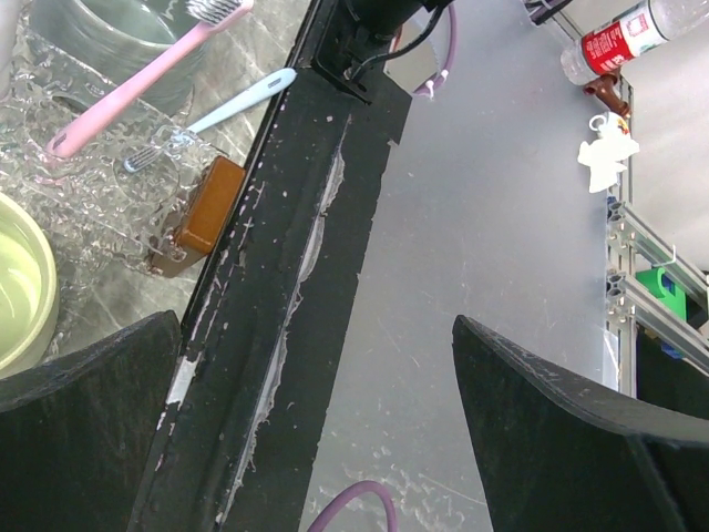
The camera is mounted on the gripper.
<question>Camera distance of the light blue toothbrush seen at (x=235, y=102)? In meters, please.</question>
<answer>The camera sees the light blue toothbrush seen at (x=235, y=102) at a depth of 0.377 meters.</answer>
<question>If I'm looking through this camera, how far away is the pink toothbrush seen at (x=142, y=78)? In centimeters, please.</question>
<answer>Relative to the camera, the pink toothbrush seen at (x=142, y=78) sits at a depth of 21.4 centimeters.</answer>
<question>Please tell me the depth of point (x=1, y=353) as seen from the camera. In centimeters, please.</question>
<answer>From where the picture was taken, point (x=1, y=353) is about 25.3 centimeters away.</answer>
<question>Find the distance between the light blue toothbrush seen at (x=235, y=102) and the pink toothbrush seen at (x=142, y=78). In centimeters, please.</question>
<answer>The actual distance between the light blue toothbrush seen at (x=235, y=102) and the pink toothbrush seen at (x=142, y=78) is close to 16.9 centimeters.</answer>
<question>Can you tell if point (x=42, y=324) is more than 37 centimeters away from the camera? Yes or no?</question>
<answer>No</answer>
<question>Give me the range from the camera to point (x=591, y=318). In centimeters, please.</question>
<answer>The distance from the camera to point (x=591, y=318) is 62.1 centimeters.</answer>
